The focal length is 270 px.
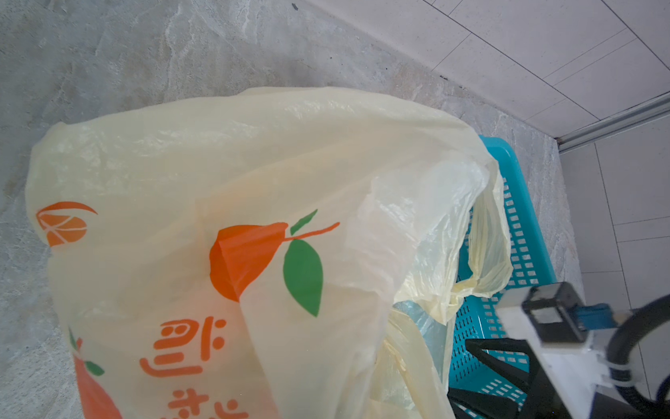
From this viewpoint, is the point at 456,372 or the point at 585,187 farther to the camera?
the point at 585,187

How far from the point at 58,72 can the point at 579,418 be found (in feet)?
1.663

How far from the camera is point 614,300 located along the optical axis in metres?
0.661

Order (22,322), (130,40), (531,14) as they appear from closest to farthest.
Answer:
(22,322), (130,40), (531,14)

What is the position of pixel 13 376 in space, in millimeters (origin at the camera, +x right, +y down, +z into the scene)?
(-249, 120, 180)

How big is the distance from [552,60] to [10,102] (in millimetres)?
797

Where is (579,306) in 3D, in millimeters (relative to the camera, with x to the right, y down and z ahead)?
(177, 66, 209)

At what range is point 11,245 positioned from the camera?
19.5cm

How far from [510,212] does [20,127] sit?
573 millimetres

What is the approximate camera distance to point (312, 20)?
42.0 centimetres

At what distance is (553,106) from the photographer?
0.670 meters

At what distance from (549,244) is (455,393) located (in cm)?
51.3

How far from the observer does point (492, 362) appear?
265 millimetres

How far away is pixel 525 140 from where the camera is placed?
67.9cm

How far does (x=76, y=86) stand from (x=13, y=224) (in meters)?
0.132

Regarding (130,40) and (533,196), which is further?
(533,196)

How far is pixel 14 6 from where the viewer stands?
23.1cm

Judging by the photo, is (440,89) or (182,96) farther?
(440,89)

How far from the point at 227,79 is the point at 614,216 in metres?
0.882

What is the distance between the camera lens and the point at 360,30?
47.9 centimetres

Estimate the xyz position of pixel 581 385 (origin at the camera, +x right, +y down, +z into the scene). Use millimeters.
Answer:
(177, 119, 205)

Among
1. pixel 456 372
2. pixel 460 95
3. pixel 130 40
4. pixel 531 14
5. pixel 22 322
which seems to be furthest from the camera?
pixel 460 95

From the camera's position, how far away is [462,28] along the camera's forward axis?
1.625ft
